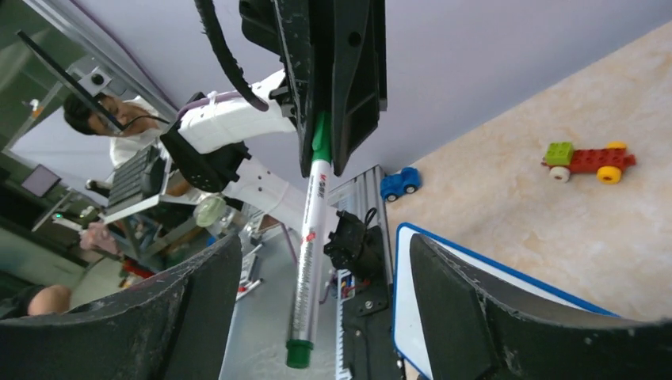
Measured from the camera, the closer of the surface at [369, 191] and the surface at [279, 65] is the surface at [279, 65].
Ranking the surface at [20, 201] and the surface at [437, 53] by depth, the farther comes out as the surface at [20, 201].
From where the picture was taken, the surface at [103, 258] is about four hundred seventy-four centimetres away.
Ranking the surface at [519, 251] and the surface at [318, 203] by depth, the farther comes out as the surface at [519, 251].
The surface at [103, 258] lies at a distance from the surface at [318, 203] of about five hundred sixty-nine centimetres.
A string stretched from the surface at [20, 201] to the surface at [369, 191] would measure four hundred thirty-three centimetres.
